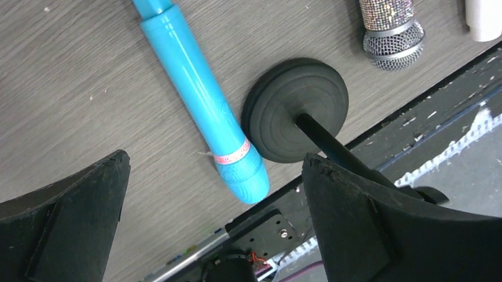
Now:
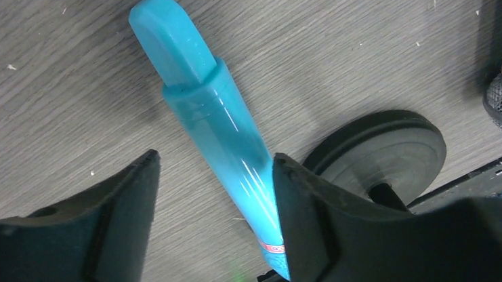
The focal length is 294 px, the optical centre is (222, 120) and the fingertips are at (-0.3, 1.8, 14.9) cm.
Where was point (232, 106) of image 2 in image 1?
[182, 31]
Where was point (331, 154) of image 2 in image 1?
[262, 86]
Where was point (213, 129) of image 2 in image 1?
[169, 42]
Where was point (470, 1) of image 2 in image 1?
out of view
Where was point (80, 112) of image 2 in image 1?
[86, 45]
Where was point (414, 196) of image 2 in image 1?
[333, 128]
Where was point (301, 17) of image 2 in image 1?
out of view
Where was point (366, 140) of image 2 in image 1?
[283, 73]
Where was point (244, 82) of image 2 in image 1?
[194, 28]
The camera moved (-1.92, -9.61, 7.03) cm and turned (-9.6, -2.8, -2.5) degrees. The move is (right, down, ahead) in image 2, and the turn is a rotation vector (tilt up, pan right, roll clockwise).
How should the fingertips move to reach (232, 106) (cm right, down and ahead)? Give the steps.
Same point in image 1: (182, 31)
Lens distortion: small
Corrected for the turn = (182, 31) rotated by (9.6, 2.8, 2.5) degrees = (200, -27)
Disparity in y = -27 - 106 = -133 px
Pixels from centre = -27 - 120 = -147 px
Depth = (focal length × move down - pixels from centre × move ahead) / disparity = (294 × (-9.61) - (-147) × 7.03) / (-133) = (-2825.34 - (-1033.41)) / (-133) = -1791.93 / (-133) = 13.5 cm
Right of the camera = (x - centre x) × depth / focal length = (232 - 222) × 13.5 / 294 = 0.5 cm
Down from the camera = (y - centre y) × depth / focal length = (106 - 120) × 13.5 / 294 = -0.6 cm
Offset = (right, down, depth) - fingertips = (0.5, -0.6, 13.5) - (-0.3, 1.8, 14.9) = (0.8, -2.4, -1.4) cm
Would closing now pinch that exact spot? no
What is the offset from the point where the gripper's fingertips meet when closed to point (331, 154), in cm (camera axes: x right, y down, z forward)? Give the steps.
Same point in image 1: (262, 86)
Lens distortion: small
Corrected for the turn = (262, 86) rotated by (9.6, 2.8, 2.5) degrees = (281, 36)
Disparity in y = 36 - 154 = -118 px
Pixels from centre = 36 - 120 = -84 px
Depth = (focal length × move down - pixels from centre × move ahead) / disparity = (294 × (-9.61) - (-84) × 7.03) / (-118) = (-2825.34 - (-590.52)) / (-118) = -2234.82 / (-118) = 18.9 cm
Right of the camera = (x - centre x) × depth / focal length = (331 - 222) × 18.9 / 294 = 7.0 cm
Down from the camera = (y - centre y) × depth / focal length = (154 - 120) × 18.9 / 294 = 2.2 cm
Offset = (right, down, depth) - fingertips = (7.0, 2.2, 18.9) - (-0.3, 1.8, 14.9) = (7.3, 0.4, 4.0) cm
Would closing now pinch that exact spot? no
